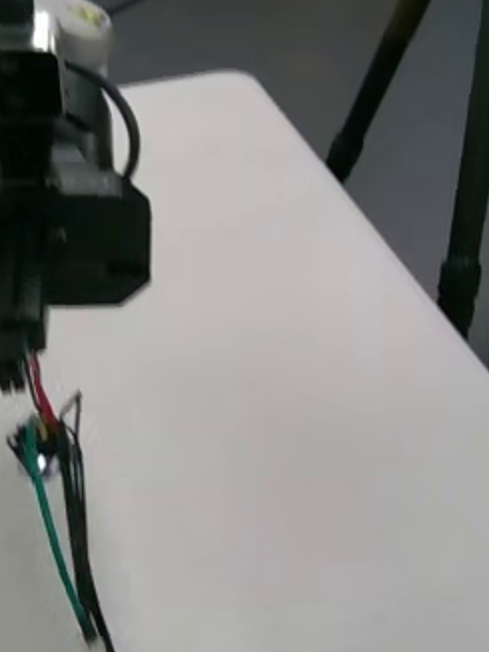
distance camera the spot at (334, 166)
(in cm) about 129.2 cm
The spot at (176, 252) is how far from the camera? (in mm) about 812 mm
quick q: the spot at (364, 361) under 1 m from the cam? yes
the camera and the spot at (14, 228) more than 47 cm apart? no
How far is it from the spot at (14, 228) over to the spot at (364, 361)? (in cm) about 39.1 cm
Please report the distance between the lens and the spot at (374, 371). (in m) about 0.666 m
